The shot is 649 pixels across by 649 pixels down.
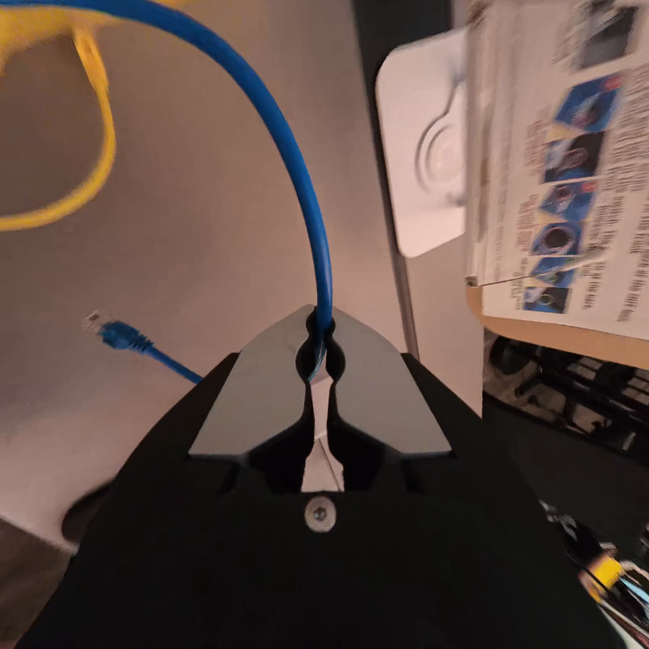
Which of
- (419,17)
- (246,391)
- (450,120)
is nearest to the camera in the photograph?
(246,391)

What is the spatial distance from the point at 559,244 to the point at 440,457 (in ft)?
0.801

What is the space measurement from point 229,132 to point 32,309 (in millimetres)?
252

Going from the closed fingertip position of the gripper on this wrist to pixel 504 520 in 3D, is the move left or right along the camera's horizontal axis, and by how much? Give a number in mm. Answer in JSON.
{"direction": "right", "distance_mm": 36}

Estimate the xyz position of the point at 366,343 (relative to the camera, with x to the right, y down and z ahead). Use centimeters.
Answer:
(1.6, 0.7, 10.1)

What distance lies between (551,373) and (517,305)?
99.15 inches

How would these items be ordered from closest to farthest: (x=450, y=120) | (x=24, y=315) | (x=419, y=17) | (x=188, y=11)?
(x=188, y=11)
(x=24, y=315)
(x=419, y=17)
(x=450, y=120)

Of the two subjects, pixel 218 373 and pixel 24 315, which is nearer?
pixel 218 373

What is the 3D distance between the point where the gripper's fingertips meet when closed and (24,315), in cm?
30.5

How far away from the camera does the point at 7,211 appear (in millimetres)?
226

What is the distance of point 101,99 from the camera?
21.5 cm

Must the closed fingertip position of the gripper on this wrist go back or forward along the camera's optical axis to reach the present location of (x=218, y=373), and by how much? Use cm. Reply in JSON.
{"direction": "back", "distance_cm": 5.7}

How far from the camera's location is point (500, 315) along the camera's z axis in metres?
0.285

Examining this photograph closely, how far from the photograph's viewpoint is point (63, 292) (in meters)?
0.263

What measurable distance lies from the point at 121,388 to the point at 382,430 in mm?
360

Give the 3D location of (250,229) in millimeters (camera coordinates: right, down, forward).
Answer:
(-82, -106, 304)

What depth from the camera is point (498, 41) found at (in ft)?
0.578

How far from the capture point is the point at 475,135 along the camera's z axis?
0.210m

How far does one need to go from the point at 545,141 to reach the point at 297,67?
0.743ft

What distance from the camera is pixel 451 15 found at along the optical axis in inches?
11.47

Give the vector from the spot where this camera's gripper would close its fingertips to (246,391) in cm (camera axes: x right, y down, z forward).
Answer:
(-2.2, 2.7, -6.4)

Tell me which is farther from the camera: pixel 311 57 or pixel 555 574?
pixel 311 57

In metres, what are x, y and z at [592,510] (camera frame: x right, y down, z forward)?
(0.766, 0.532, 0.779)

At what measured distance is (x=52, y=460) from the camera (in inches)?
12.68

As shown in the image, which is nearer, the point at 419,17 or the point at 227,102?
the point at 227,102

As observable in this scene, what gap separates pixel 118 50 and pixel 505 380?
2500 millimetres

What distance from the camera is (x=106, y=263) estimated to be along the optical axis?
26.7cm
